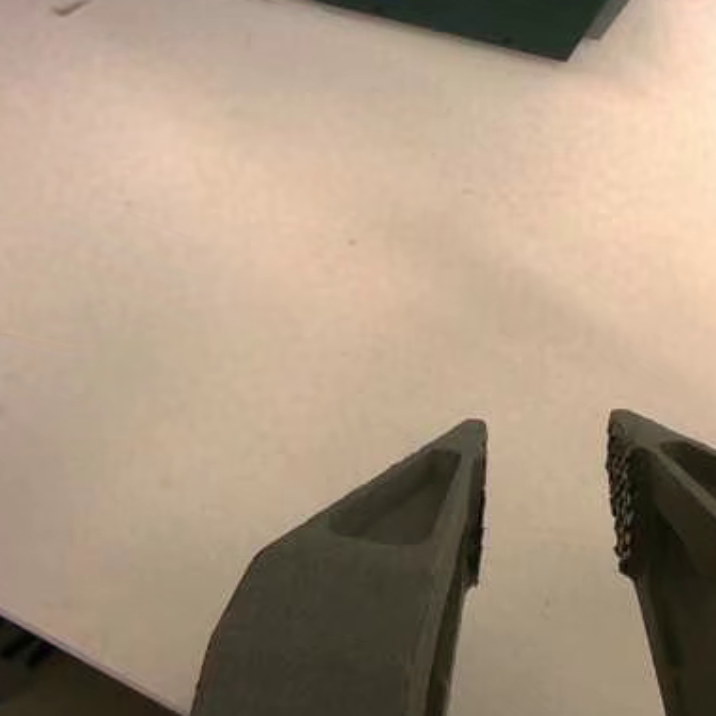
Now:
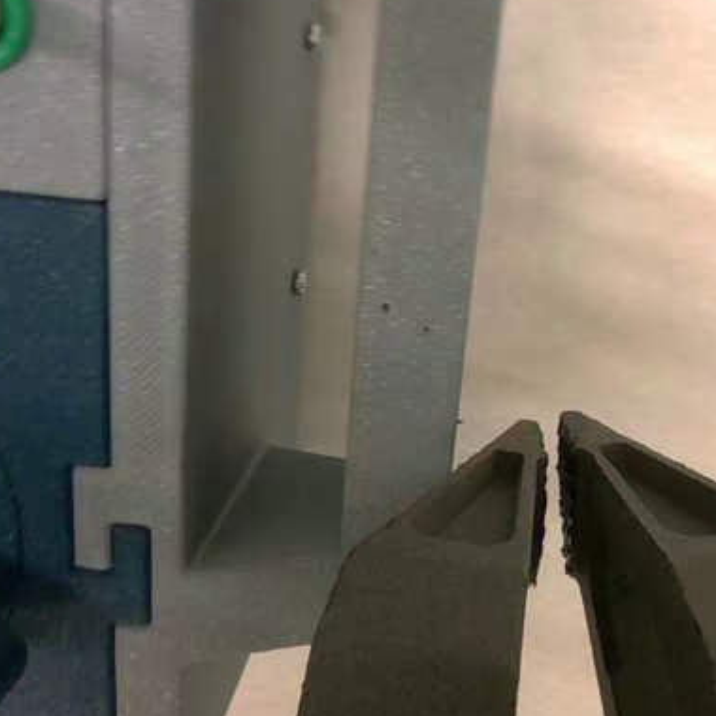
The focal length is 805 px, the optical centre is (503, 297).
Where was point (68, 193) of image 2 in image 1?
out of view
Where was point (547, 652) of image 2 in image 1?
[576, 124]
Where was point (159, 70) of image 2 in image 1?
out of view
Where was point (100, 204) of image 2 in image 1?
out of view
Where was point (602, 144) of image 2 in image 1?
out of view
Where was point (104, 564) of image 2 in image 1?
out of view
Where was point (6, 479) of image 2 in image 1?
out of view
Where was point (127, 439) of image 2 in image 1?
out of view
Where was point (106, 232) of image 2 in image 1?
out of view
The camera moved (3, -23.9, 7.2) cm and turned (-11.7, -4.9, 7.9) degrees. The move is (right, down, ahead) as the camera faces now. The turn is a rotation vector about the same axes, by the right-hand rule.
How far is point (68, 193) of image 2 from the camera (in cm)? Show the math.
Same point in image 1: out of view, so can't triangulate
Depth by eye ≈ 11.9 cm
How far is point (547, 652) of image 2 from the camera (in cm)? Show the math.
Same point in image 1: (576, 124)
Lens distortion: small
Corrected for the turn = (576, 124) rotated by (11.7, 4.9, -7.9) degrees = (615, -75)
Parallax in y = -75 − 652 = -727 px
Pixels from centre = -75 − 297 = -372 px
Depth = (focal length × move down − pixels from centre × move ahead) ÷ parallax = (805 × (-23.9) − (-372) × 7.2) ÷ (-727) = (-19239.5 − (-2678.4)) ÷ (-727) = -16561.1 ÷ (-727) = 22.8 cm
